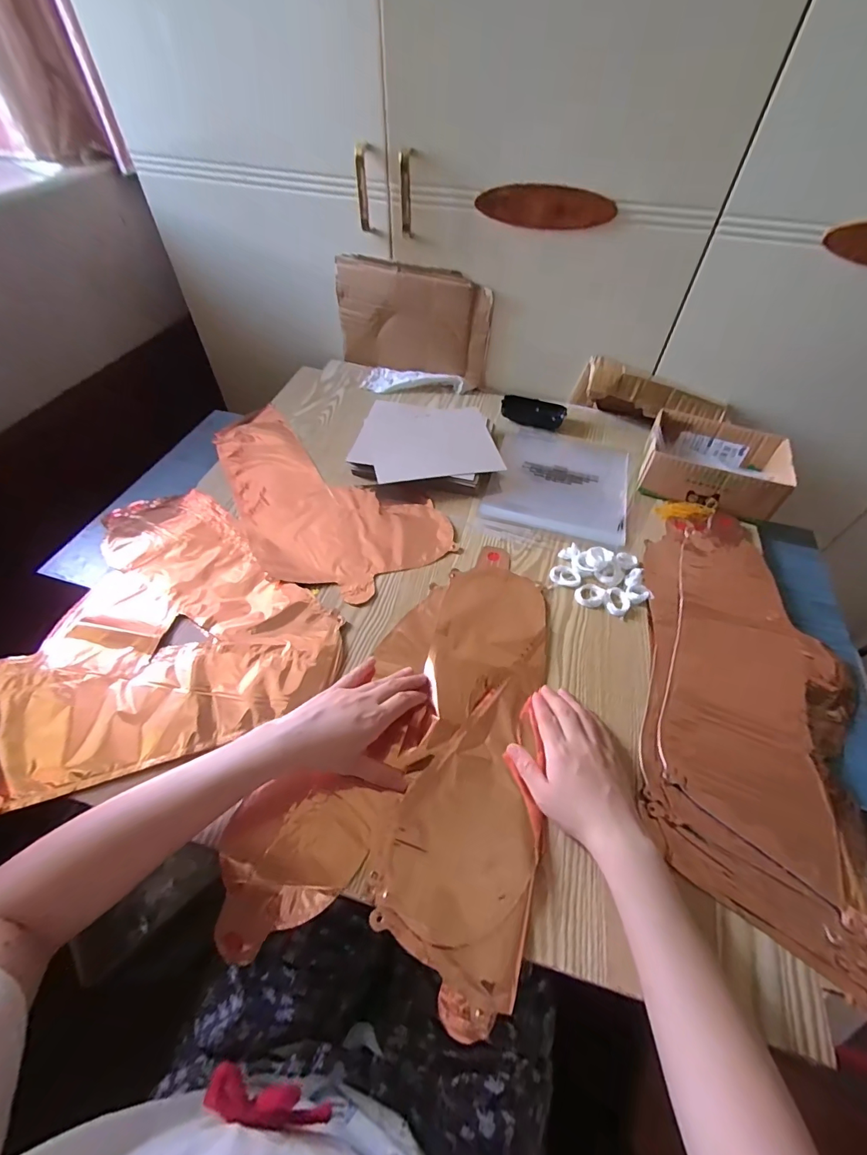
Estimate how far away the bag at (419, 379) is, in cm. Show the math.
Edge pixels: (362, 380), (464, 380)
Real size ≈ 18.7 cm
Size in the image = 464 - 362 = 102 px
Focal length ≈ 440 px
Distance from the camera = focal length × real size / size in the image = 440 × 18.7 / 102 = 80.7 cm
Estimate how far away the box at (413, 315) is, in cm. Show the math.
Edge pixels: (338, 306), (490, 332)
Real size ≈ 27.5 cm
Size in the image = √((490 - 338)² + (332 - 306)²) = 154 px
Distance from the camera = focal length × real size / size in the image = 440 × 27.5 / 154 = 78.6 cm
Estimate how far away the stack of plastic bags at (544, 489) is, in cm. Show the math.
Edge pixels: (481, 499), (625, 535)
Real size ≈ 23.0 cm
Size in the image = √((625 - 481)² + (535 - 499)²) = 148 px
Distance from the camera = focal length × real size / size in the image = 440 × 23.0 / 148 = 68.4 cm
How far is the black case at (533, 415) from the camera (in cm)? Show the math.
Edge pixels: (500, 405), (565, 418)
Real size ≈ 11.4 cm
Size in the image = √((565 - 500)² + (418 - 405)²) = 66 px
Distance from the camera = focal length × real size / size in the image = 440 × 11.4 / 66 = 76.0 cm
